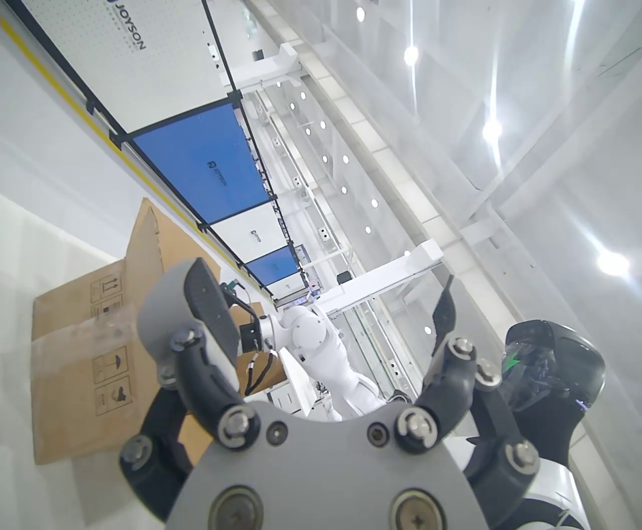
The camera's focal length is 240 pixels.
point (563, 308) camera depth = 12.4ft
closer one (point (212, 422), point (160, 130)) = point (212, 422)
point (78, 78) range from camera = 4.9ft
